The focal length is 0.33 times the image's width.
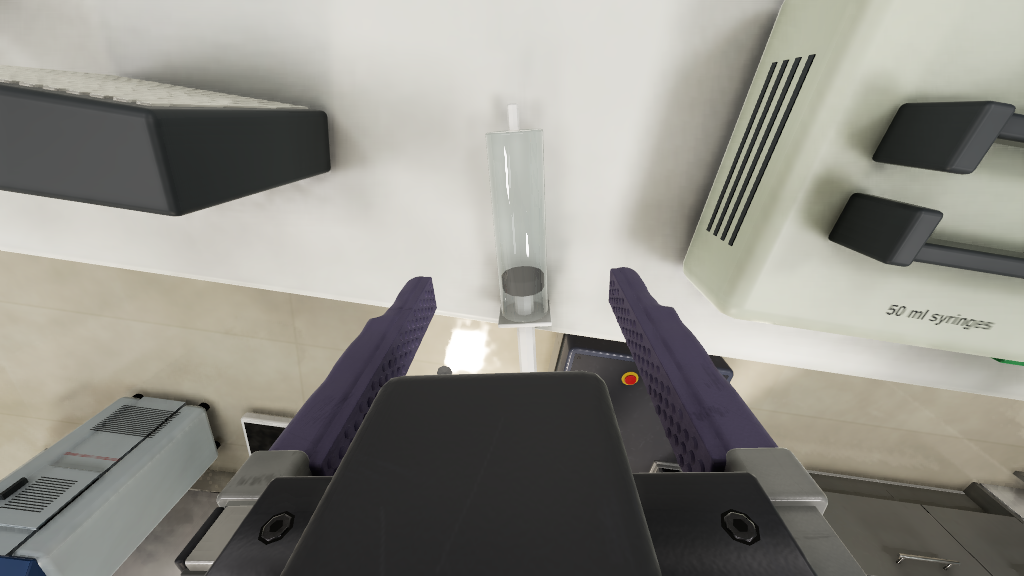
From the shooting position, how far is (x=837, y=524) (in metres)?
1.267

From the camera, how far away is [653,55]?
0.191m

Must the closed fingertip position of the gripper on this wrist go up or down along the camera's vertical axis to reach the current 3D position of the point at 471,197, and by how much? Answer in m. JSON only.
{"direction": "up", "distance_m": 0.057}

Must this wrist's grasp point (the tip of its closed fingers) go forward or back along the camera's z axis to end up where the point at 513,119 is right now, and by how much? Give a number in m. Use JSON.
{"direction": "forward", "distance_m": 0.021}

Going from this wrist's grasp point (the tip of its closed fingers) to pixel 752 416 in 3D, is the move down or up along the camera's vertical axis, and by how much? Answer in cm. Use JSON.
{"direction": "down", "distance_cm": 2.8}

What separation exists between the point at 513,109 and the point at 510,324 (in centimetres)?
12.2

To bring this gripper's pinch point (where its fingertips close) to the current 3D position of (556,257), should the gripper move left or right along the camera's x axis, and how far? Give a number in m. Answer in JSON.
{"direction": "right", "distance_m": 0.026}

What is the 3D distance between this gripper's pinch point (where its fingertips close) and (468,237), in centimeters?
8.3

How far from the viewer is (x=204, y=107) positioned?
0.440 feet

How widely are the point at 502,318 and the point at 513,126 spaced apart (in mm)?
113

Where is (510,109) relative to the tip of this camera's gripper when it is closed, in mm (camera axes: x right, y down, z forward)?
(-5, -92, 19)

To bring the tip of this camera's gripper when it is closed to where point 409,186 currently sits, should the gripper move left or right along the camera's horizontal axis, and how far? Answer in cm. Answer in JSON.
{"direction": "left", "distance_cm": 6.7}

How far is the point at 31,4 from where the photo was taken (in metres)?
0.191

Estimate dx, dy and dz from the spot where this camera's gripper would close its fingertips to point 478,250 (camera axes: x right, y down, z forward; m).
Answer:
(-0.026, -0.025, 0.072)

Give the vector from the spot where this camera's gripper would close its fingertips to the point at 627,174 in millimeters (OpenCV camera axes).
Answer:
(65, -68, 48)

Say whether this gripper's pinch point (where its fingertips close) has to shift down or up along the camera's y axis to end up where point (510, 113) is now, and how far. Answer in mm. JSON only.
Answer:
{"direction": "up", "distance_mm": 91}

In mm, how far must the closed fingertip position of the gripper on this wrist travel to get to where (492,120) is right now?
104

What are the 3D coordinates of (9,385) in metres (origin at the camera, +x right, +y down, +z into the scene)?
(-2.075, 0.403, 1.503)

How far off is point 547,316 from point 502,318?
0.029 meters

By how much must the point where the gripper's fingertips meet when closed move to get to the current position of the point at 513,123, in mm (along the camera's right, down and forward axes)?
(-3, -86, 22)
